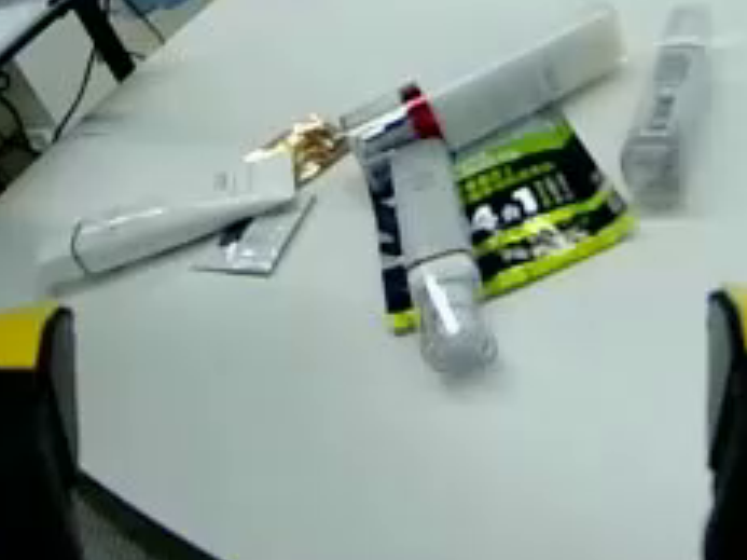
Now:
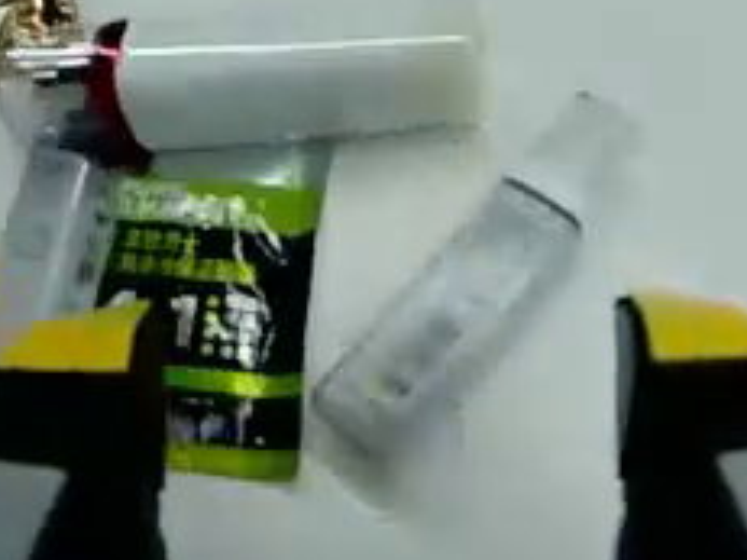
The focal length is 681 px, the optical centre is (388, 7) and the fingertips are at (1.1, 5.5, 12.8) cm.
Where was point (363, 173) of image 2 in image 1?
[581, 108]
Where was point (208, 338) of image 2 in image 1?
[546, 197]
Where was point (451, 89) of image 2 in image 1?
[607, 43]
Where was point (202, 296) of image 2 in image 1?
[530, 184]
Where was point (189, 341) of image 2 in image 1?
[535, 204]
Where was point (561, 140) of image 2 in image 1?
[677, 31]
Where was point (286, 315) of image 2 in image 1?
[579, 175]
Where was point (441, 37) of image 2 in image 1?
[593, 16]
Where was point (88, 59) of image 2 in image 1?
[400, 105]
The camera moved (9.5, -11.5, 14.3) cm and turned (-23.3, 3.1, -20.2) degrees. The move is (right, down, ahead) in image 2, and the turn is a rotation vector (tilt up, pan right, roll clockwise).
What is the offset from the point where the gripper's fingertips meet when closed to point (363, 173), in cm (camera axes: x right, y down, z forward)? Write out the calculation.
Match in image 1: (581, 108)
Lens distortion: small
Without the rotation = (581, 108) rotated by (23.3, -3.1, 20.2) degrees = (545, -113)
Parallax in y = -113 − 173 = -286 px
Pixels from centre = -113 − 7 = -120 px
Depth = (focal length × move down − pixels from centre × move ahead) / parallax = (681 × (-11.5) − (-120) × 14.3) / (-286) = (-7831.5 − (-1716)) / (-286) = -6115.5 / (-286) = 21.4 cm
Right of the camera = (x − centre x) × depth / focal length = (363 − 388) × 21.4 / 681 = -0.8 cm
Down from the camera = (y − centre y) × depth / focal length = (173 − 7) × 21.4 / 681 = 5.2 cm
Offset = (right, down, depth) − fingertips = (-0.8, 5.2, 21.4) − (1.1, 5.5, 12.8) = (-1.9, -0.3, 8.6) cm
If I closed now, would that point be between the fingertips? no
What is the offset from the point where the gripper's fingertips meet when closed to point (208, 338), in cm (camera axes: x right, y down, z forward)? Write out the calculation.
Match in image 1: (546, 197)
Lens distortion: noticeable, but triangulation still works here
Without the rotation = (546, 197) rotated by (23.3, -3.1, 20.2) degrees = (478, -46)
Parallax in y = -46 − 338 = -384 px
Pixels from centre = -46 − 7 = -53 px
Depth = (focal length × move down − pixels from centre × move ahead) / parallax = (681 × (-11.5) − (-53) × 14.3) / (-384) = (-7831.5 − (-757.9)) / (-384) = -7073.6 / (-384) = 18.4 cm
Right of the camera ≈ -5.5 cm
Down from the camera ≈ 10.1 cm
Offset = (right, down, depth) − fingertips = (-5.5, 10.1, 18.4) − (1.1, 5.5, 12.8) = (-6.6, 4.6, 5.6) cm
If I closed now, would that point be between the fingertips? no
